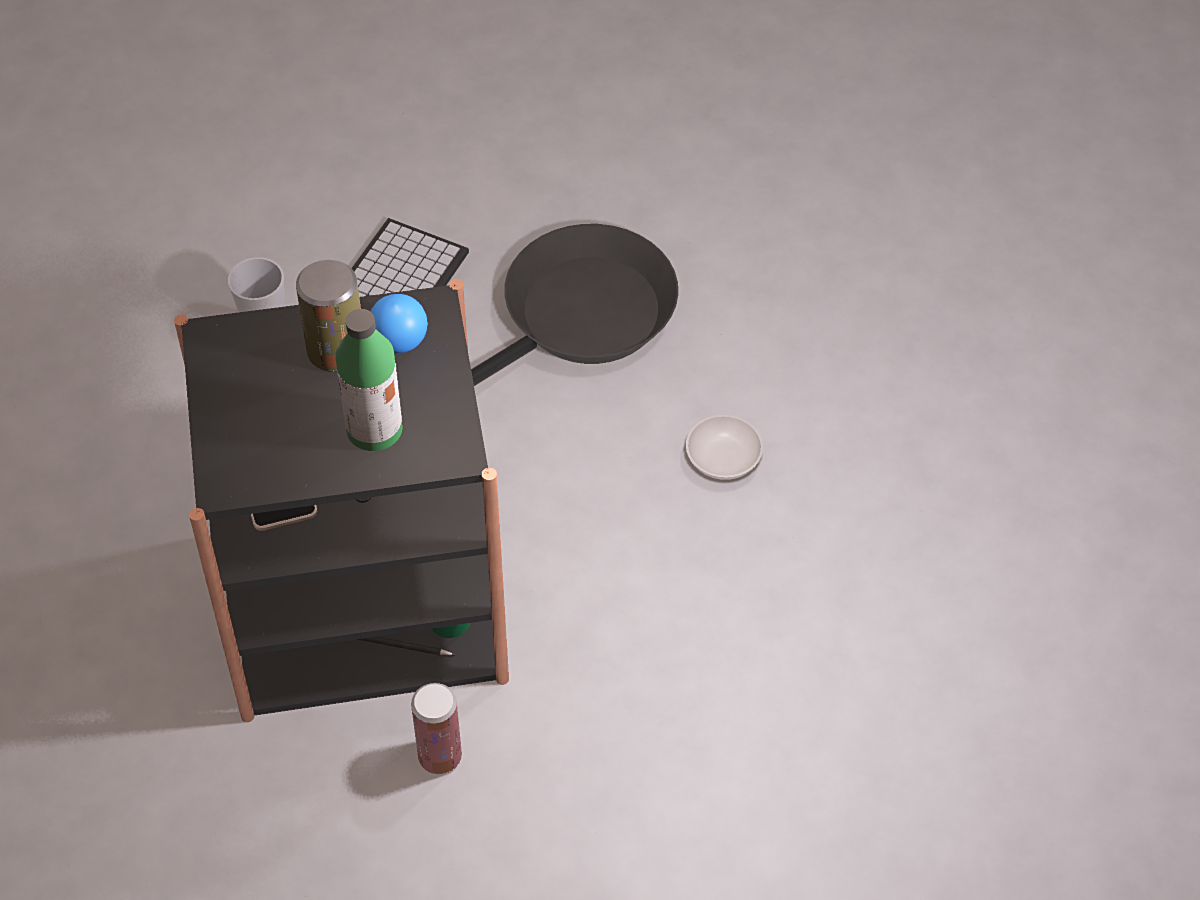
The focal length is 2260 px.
Input: Please report the distance between the lens and the can seen at (436, 728). Tell me briefly.
Output: Roughly 262 cm.
Input: Seen from the camera, which is farther off, the bowl seen at (724, 446) or the surface at (450, 318)? Answer in a sentence.
Output: The more distant is the bowl seen at (724, 446).
Input: What's the distance from my viewpoint to the ball seen at (400, 321)? Tell me briefly.
Output: About 248 cm.
Input: Need the closer of the surface at (444, 371) and the surface at (413, 232) to the camera. Tell me briefly.
Output: Should be the surface at (444, 371).
Input: the surface at (721, 644) or the surface at (663, 119) nearer to camera
Answer in a sentence.
Output: Pretty sure it's the surface at (721, 644).
Input: 200 cm — is the surface at (545, 681) closer than that to the camera? Write 1 for yes and 0 for no.
Output: 0
Input: Please determine how far apart the can seen at (436, 728) and the ball seen at (400, 321) are. Tell me briefly.
Output: Best guess: 48 cm.
